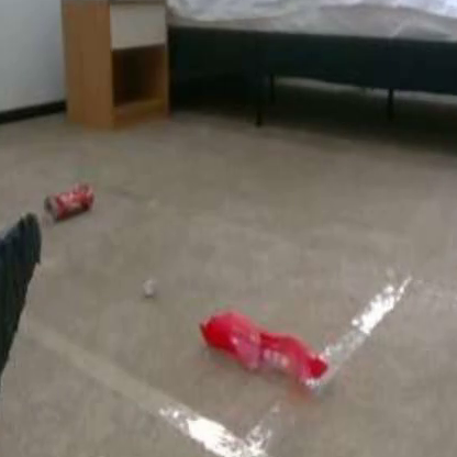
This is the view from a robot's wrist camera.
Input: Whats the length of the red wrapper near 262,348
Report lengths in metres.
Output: Around 0.221 meters
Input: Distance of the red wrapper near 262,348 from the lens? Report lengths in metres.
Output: Around 0.876 meters
